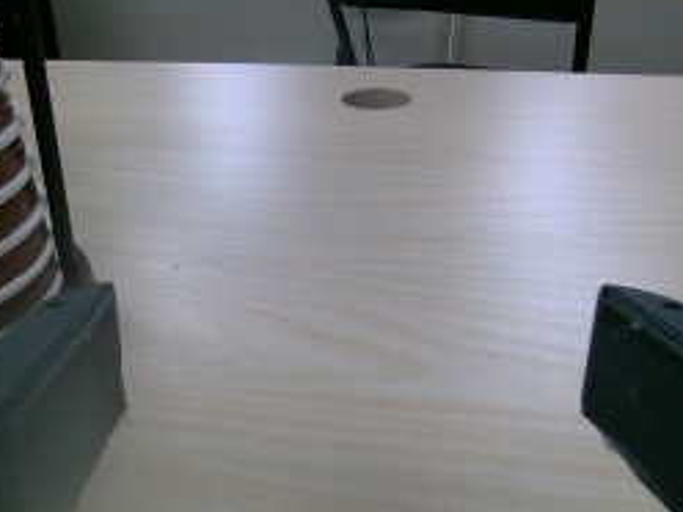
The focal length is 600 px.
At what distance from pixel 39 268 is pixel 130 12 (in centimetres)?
162.5

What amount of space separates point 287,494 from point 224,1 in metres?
1.58

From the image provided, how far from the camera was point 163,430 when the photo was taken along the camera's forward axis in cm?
16.6

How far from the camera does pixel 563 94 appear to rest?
433 millimetres

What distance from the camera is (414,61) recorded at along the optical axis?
1490 mm

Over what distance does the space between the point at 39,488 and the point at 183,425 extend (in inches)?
3.98

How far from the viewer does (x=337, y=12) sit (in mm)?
1091

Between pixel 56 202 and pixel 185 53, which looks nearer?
pixel 56 202

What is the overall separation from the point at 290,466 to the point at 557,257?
146mm

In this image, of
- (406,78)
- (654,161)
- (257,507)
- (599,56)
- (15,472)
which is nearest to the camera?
(15,472)

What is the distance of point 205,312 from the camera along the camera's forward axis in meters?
0.21

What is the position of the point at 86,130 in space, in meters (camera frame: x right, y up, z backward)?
(-0.168, 0.082, -0.385)

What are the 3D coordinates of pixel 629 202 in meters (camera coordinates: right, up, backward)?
(0.134, 0.025, -0.291)

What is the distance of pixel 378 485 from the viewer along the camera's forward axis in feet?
0.50

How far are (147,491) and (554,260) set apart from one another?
0.579ft

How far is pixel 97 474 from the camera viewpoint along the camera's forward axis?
152 millimetres

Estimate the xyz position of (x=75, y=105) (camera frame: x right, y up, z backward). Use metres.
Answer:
(-0.197, 0.111, -0.432)

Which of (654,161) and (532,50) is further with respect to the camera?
(532,50)

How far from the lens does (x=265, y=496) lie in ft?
0.48

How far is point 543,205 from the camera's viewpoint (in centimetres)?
28.7

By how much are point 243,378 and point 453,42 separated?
1.41m

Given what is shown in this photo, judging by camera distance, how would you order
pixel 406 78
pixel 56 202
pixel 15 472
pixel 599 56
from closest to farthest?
pixel 15 472, pixel 56 202, pixel 406 78, pixel 599 56
